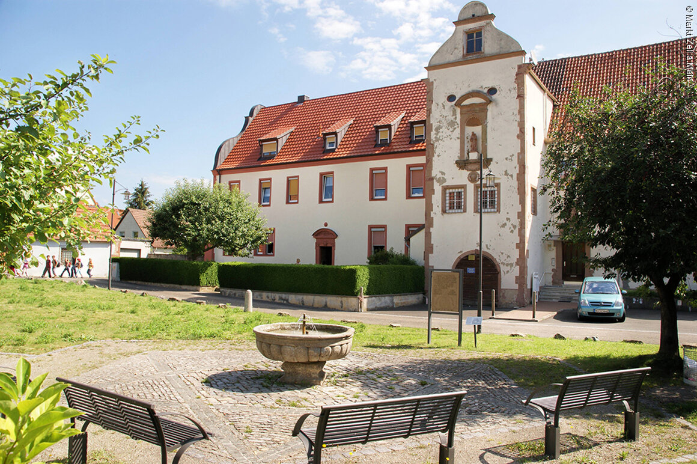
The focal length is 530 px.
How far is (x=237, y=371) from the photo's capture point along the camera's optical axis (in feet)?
30.6

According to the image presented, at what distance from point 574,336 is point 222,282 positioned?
20541 mm

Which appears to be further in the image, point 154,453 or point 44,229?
point 154,453

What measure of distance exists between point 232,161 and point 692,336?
31773 millimetres

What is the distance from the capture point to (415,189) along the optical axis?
105ft

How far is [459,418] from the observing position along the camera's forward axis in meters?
7.01

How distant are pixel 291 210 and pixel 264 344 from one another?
28376mm

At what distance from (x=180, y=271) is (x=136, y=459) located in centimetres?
2812

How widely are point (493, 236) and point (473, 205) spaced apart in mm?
1884

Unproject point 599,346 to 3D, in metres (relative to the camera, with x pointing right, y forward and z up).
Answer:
(6.36, 13.55, -2.90)

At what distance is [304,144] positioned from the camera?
37.7 meters

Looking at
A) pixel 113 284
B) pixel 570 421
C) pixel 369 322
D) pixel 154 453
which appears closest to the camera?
pixel 154 453

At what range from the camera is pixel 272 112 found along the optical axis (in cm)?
4319

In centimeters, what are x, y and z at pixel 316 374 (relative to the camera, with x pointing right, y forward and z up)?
(-52, 859, -229)

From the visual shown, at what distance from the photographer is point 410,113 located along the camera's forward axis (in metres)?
35.2

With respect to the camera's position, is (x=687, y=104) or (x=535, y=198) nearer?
(x=687, y=104)

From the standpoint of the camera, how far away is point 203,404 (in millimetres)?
7254

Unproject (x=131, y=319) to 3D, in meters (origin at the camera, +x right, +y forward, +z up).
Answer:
(-6.30, 15.51, -2.54)

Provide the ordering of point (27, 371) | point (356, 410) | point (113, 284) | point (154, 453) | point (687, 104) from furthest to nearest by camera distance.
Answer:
point (113, 284) > point (687, 104) > point (154, 453) > point (356, 410) > point (27, 371)

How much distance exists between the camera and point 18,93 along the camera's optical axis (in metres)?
3.57

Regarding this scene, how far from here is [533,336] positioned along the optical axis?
52.6 ft

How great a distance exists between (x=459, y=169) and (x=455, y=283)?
1525 cm

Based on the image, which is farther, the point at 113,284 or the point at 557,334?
the point at 113,284
